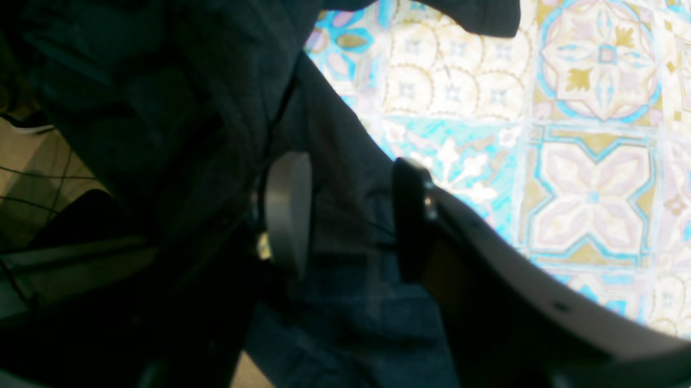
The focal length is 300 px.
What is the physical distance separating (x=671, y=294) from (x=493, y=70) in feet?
0.571

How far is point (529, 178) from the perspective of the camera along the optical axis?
7.05 inches

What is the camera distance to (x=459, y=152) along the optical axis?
0.180 meters

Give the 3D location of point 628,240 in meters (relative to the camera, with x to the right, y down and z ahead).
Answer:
(0.171, 0.028, 0.177)

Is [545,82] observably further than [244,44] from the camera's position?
Yes

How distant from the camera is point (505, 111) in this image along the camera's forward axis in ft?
0.592

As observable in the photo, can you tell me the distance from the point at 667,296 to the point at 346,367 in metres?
0.198

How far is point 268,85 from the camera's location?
0.160m

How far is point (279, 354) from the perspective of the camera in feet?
0.537

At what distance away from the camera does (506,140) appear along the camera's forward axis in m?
0.180

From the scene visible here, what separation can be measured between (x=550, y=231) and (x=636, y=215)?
0.054 metres

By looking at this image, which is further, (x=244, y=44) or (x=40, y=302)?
(x=40, y=302)

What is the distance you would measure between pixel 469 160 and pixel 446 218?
0.114 metres

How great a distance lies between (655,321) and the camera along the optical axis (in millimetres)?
175

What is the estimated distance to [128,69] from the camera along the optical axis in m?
0.162

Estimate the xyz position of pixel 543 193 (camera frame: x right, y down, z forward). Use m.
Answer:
(0.120, -0.001, 0.179)

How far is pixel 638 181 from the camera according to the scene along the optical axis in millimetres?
178

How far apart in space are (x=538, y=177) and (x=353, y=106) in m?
0.121

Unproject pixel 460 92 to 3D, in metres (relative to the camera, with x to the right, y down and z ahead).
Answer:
(0.071, -0.063, 0.181)

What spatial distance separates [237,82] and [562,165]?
19.3 cm
